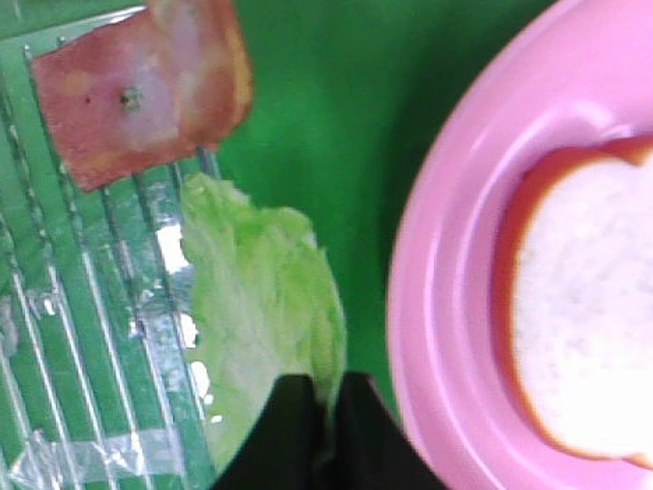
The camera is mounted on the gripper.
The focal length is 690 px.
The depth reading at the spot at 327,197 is 21.7 cm.
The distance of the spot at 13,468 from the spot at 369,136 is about 15.5 cm.
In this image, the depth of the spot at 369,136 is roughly 21.5 cm.
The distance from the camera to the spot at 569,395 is 20.5 cm.
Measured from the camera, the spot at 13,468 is 22.1 cm away.
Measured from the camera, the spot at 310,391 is 10.9 cm away.
